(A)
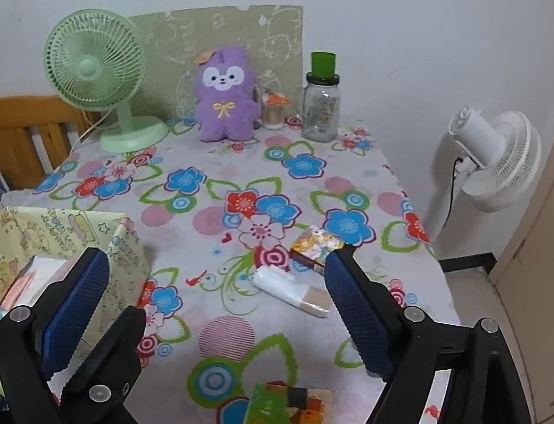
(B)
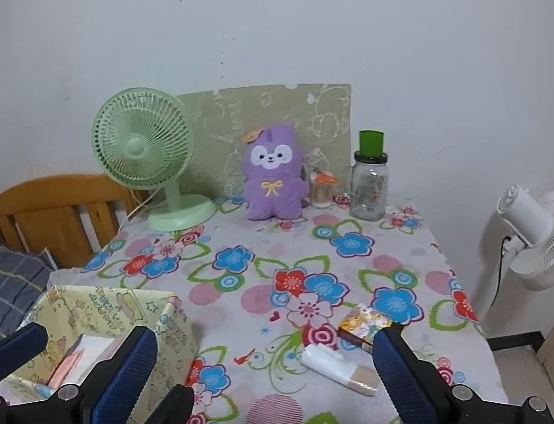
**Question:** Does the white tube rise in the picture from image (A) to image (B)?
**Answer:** No.

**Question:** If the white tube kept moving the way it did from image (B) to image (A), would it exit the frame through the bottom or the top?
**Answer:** The top.

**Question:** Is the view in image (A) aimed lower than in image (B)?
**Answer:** Yes.

